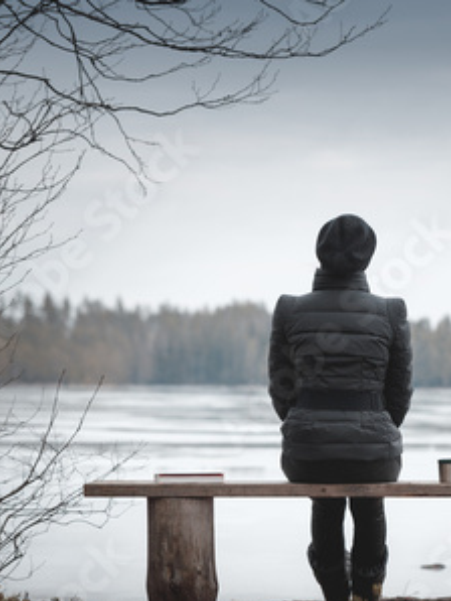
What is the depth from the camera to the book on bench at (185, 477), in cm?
614.1
